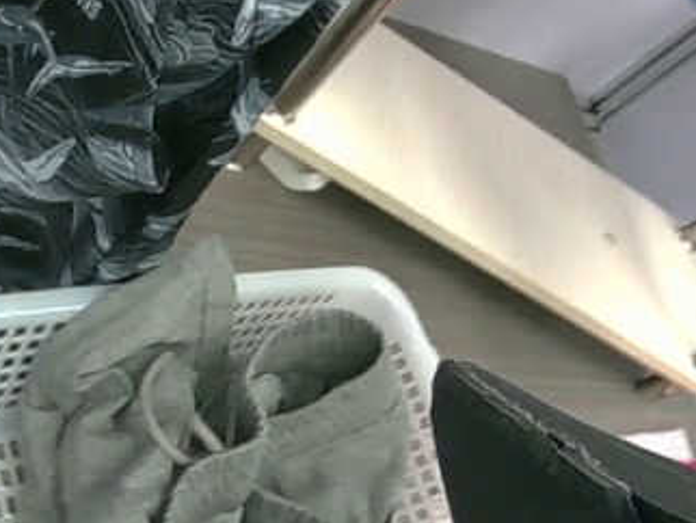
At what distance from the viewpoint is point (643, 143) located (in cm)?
109.8

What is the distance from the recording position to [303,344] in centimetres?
50.7

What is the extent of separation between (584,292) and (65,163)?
54.0 cm

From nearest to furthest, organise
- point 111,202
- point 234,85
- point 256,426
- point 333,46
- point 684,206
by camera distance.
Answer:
point 234,85 → point 111,202 → point 256,426 → point 333,46 → point 684,206

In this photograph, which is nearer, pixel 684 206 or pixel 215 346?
pixel 215 346

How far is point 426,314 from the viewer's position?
741 millimetres

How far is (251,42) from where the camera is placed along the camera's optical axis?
29.8cm

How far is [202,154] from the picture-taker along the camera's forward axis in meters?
0.35

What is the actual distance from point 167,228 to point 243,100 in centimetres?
9.3

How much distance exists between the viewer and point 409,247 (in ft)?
2.52

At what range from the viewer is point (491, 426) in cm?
12.5

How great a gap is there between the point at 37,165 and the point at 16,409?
17.4 centimetres

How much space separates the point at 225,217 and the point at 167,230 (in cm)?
26.1

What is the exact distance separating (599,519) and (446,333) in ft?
2.14

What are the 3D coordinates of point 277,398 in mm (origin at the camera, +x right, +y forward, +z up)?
(-44, 517, -84)

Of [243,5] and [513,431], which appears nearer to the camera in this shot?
[513,431]

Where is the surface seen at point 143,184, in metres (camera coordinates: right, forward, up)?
(-0.084, 0.342, 0.032)

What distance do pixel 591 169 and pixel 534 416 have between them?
31.79 inches

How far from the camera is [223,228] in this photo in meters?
0.65

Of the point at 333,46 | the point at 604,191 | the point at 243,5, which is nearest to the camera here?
the point at 243,5

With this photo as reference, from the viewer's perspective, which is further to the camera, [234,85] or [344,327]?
[344,327]

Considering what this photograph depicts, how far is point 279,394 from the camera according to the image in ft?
1.70

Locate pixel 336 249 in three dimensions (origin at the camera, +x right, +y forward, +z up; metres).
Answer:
(-0.012, 0.714, 0.010)
